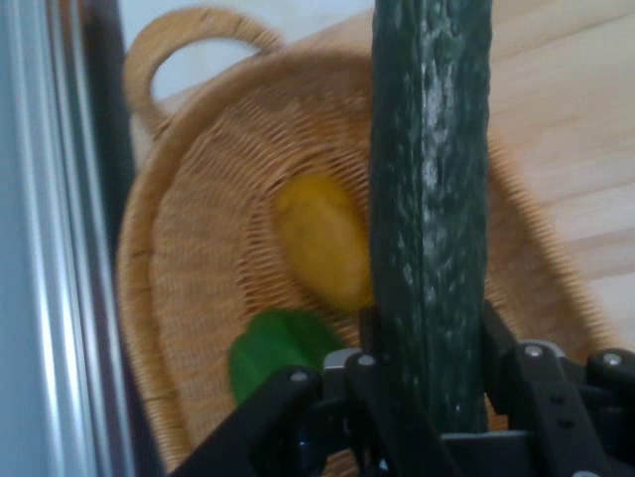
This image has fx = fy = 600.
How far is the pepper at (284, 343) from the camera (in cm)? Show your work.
Actual size ≈ 6.5 cm
Edge pixels: (229, 368), (326, 324)
Size in the image = √((326 − 229)² + (368 − 324)²) = 107 px
Distance from the camera = focal length × actual size ÷ size in the image = 600 × 6.5 ÷ 107 = 36.4 cm
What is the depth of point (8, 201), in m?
0.497
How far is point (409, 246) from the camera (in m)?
0.159
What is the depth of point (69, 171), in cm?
49.0
